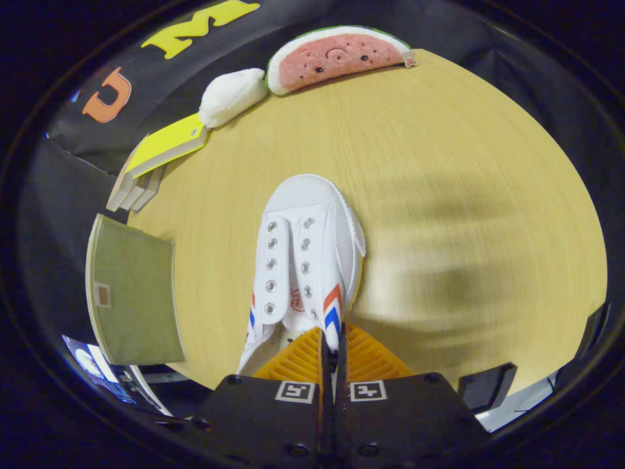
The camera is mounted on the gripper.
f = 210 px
Operator: Could you estimate how far the wooden table @ (465, 169) is from the camera, in cm?
Robot: 14.5 cm
Operator: I want to know how far the white soft toy @ (232, 96) is from the camera. Give it in cm.
Robot: 30.6 cm
Operator: Give me the depth of the white shoe @ (305, 260). Give it in cm.
Robot: 13.6 cm
Operator: So how far away from us is point (413, 247) in this picture, in cm?
Robot: 15.2 cm
Operator: Estimate how far from the lens point (371, 303) is. Give it in cm.
Robot: 15.5 cm
Operator: Straight-line distance, the wooden table @ (465, 169) to the white soft toy @ (232, 96), in cm?
Robot: 42.7 cm
Operator: Out of point (164, 261) and point (281, 172), which one is the farther away?
Robot: Point (164, 261)
Operator: Between point (321, 168) and point (339, 272), which is nearer the lens?
Robot: Point (339, 272)
